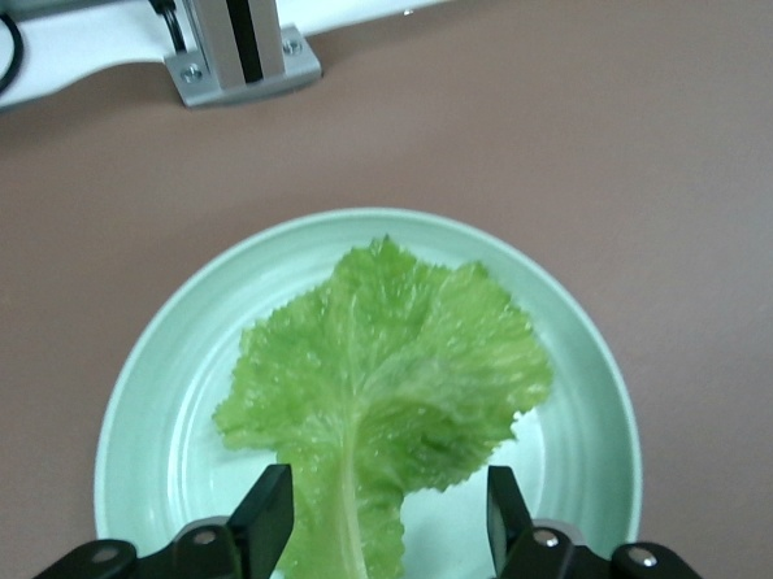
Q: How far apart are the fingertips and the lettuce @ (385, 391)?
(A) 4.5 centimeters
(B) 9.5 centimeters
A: A
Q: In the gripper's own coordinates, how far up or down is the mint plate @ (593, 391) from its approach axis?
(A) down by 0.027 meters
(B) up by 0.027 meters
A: B
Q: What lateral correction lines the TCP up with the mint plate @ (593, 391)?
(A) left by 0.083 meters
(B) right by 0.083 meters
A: B
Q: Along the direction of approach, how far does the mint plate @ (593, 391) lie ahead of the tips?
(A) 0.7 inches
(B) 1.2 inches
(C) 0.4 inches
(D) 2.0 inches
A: D
